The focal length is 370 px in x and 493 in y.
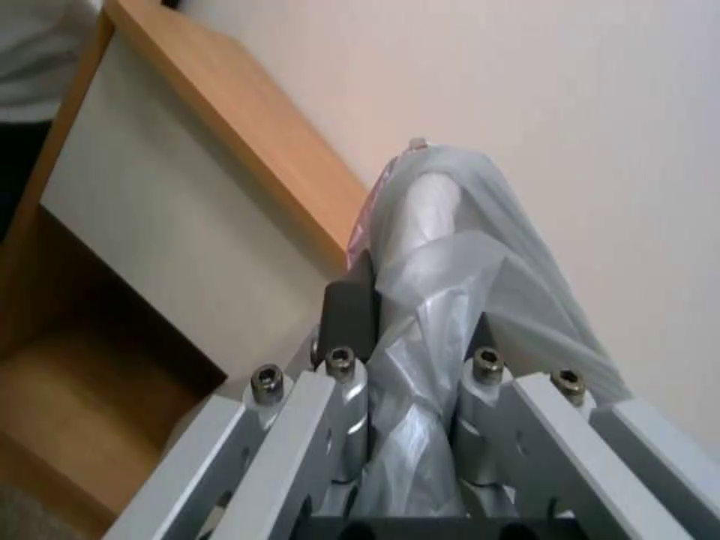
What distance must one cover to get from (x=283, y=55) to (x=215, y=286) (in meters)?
0.375

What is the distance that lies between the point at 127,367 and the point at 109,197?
1.028ft

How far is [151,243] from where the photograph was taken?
1.110 ft

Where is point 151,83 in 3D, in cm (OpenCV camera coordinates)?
(-17.5, -11.4, 30.2)

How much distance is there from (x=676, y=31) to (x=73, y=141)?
0.842 meters

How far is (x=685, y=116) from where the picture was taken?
636 millimetres

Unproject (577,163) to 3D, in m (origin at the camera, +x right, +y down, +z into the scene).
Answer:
(0.381, -0.141, 0.654)

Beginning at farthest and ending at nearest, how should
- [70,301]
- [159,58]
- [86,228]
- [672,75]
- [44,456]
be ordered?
1. [672,75]
2. [70,301]
3. [44,456]
4. [86,228]
5. [159,58]

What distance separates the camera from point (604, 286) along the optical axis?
712mm

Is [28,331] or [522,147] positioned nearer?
[28,331]

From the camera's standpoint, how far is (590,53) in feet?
1.998

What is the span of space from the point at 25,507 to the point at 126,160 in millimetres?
356

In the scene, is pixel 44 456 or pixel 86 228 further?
pixel 44 456

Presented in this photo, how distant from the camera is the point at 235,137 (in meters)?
0.296

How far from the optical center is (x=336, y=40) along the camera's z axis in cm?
60.1

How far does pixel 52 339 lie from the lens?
50.0cm

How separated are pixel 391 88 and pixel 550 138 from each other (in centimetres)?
28.6

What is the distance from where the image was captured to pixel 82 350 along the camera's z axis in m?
0.524

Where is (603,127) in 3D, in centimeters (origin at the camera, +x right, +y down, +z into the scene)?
(41.7, -18.4, 63.8)

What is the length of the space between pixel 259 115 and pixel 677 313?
2.711 ft

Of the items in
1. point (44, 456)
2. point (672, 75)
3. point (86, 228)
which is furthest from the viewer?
point (672, 75)

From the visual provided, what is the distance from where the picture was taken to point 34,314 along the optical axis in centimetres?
44.1
